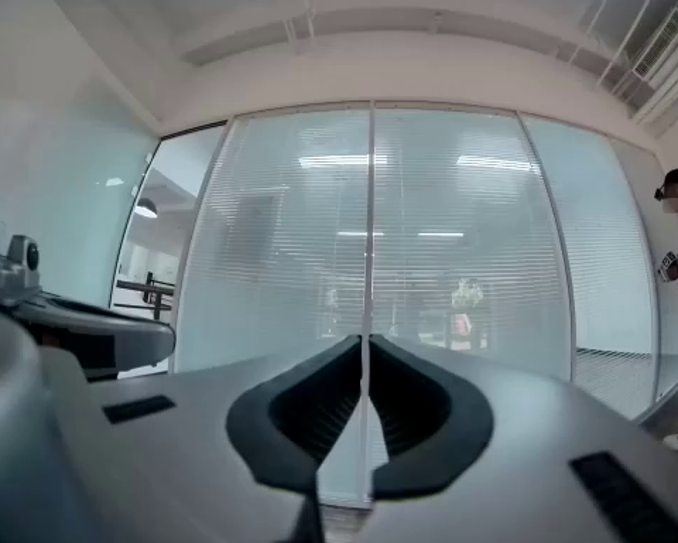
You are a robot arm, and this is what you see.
(1) nearer the camera? the point at <432, 170> or the point at <380, 344>
Solution: The point at <380, 344>.
(2) How far back from the lens is the point at <290, 364>?
Solution: 1079 mm.
(3) What's the camera depth reading for the point at <391, 224>?
Solution: 1084 mm.
(4) between the point at <219, 67> and the point at <270, 125> which is further from camera
Solution: The point at <219, 67>.
(5) Report the depth value at the point at <370, 248>.
Solution: 1070 mm.
(6) Report the point-to-point distance between the point at <290, 364> and the point at <219, 67>.
Solution: 3057 mm.
